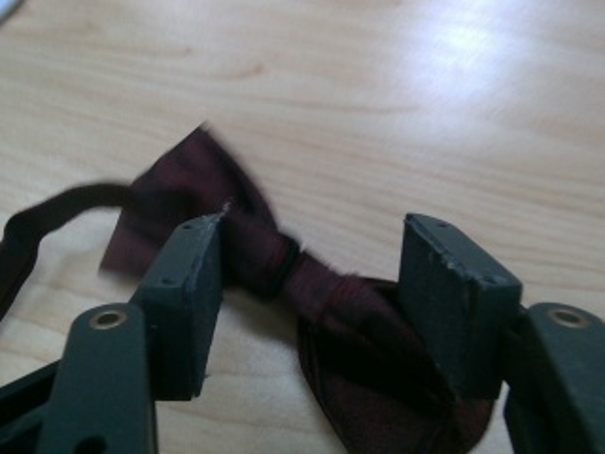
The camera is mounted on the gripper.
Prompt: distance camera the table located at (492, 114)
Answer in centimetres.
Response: 16.4cm.

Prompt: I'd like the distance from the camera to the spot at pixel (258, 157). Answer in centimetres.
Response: 15.1cm.

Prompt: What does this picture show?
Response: A dark maroon bow tie with a strap lies on a light wooden surface, with two dark gripper fingers in front of it.

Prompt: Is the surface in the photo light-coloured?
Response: Yes, the surface is a light wood colour.

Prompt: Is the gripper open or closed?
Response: The gripper is open, with a wide gap between its two fingers.

